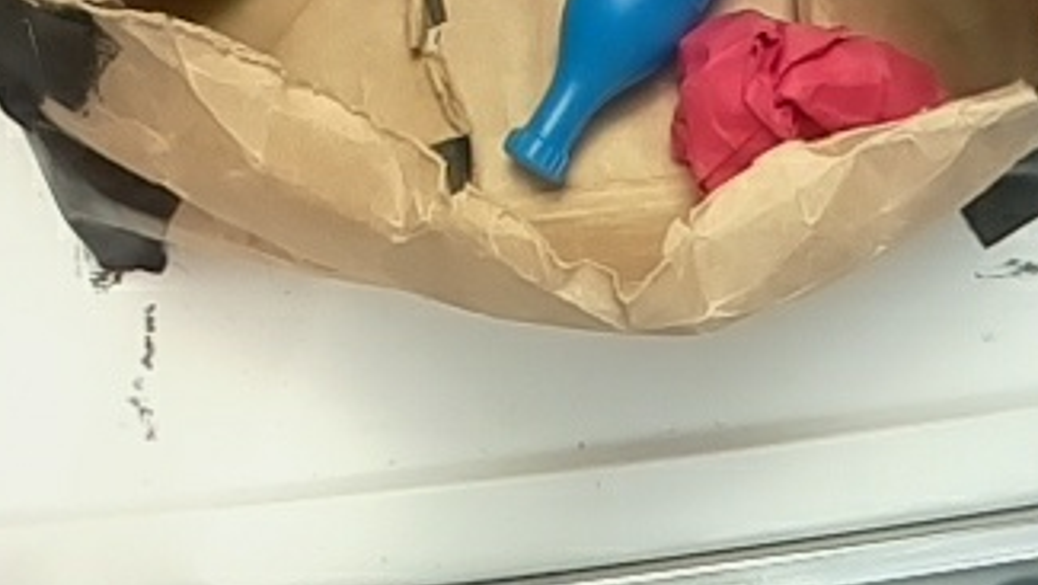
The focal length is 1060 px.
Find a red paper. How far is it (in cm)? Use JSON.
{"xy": [764, 81], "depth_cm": 23.9}
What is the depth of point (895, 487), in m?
0.276
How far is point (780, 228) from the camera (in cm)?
15.7
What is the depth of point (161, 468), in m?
0.284
